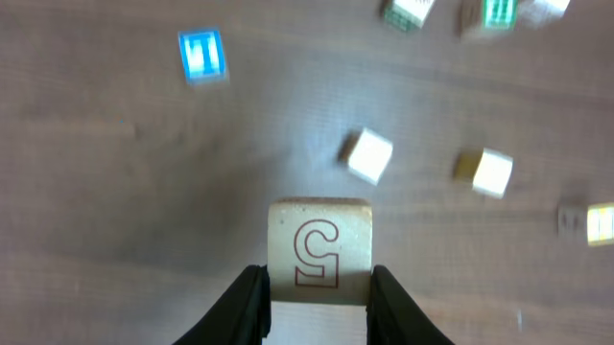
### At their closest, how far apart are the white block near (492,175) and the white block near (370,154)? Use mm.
80

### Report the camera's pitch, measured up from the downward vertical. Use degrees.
8

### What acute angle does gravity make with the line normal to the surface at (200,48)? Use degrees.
5

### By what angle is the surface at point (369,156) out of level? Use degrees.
2

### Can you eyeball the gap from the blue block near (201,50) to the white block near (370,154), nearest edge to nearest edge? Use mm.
116

